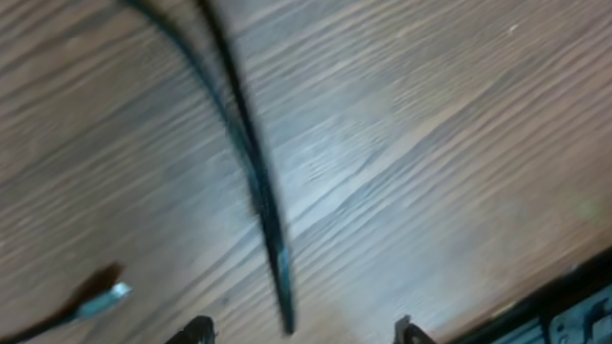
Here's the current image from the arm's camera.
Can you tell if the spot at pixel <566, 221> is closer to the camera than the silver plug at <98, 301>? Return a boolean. False
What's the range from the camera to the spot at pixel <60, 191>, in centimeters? The camera is 19.4 centimeters from the spot at pixel <60, 191>.
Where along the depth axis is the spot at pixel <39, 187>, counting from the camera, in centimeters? Close to 19.0 centimeters.
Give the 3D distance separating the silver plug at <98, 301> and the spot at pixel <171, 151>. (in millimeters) About 97 millimeters apart.
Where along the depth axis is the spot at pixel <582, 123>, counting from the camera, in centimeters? It's roughly 26.2 centimeters from the lens.
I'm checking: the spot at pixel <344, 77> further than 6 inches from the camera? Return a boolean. True
